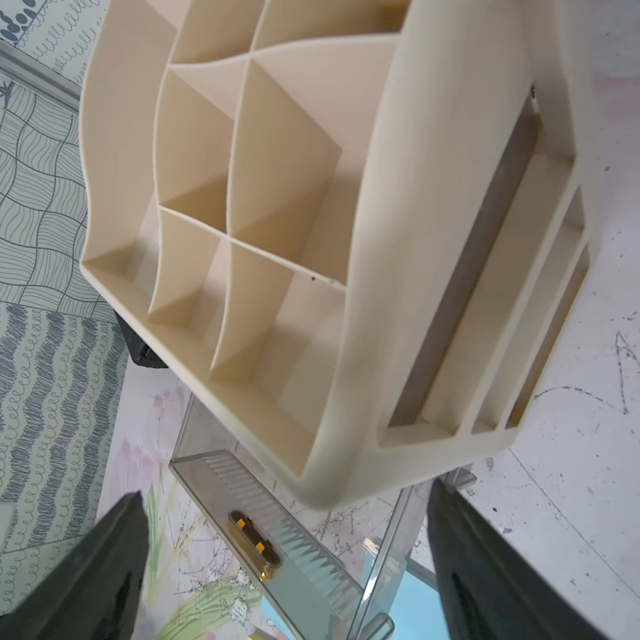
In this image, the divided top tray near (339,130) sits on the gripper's right.
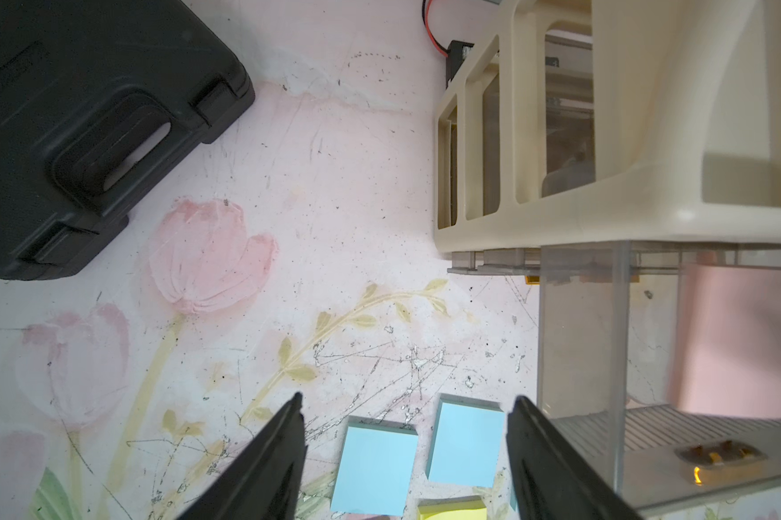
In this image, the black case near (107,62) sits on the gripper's left.
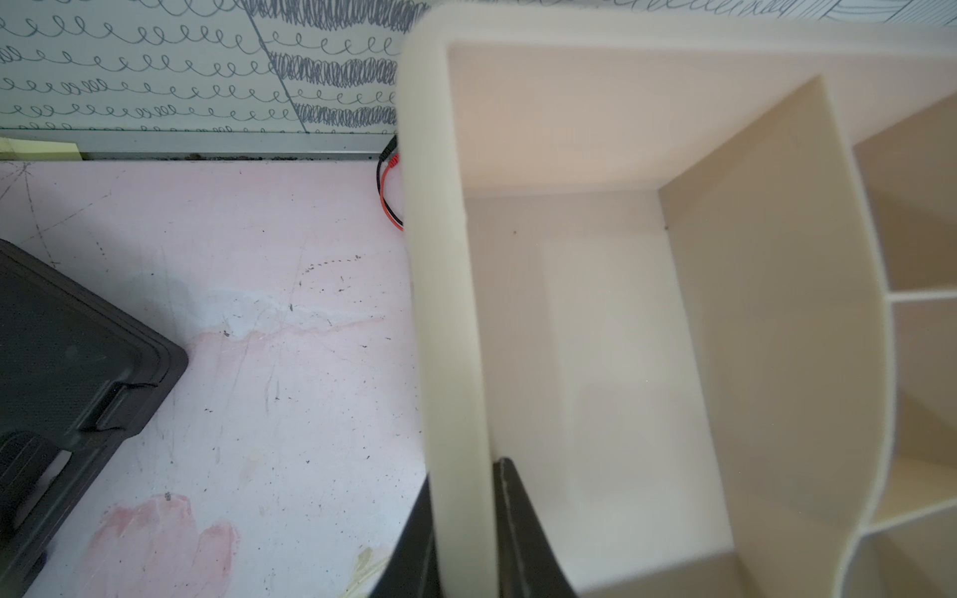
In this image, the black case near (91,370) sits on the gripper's left.
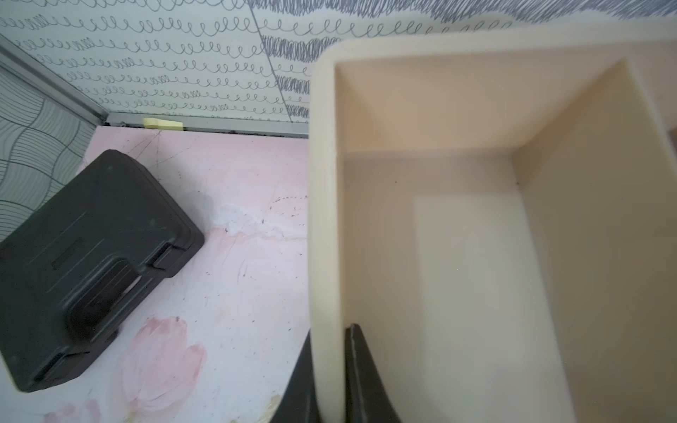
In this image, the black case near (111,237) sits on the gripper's left.
